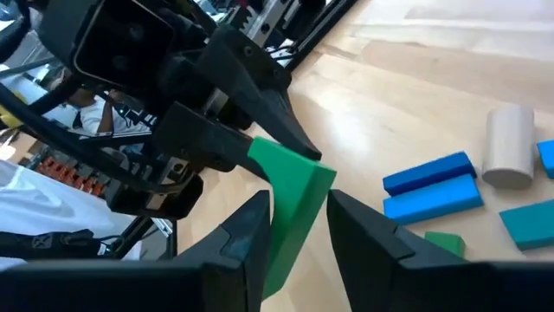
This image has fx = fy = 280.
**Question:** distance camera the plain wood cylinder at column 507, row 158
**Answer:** Approximately 20.2 cm.

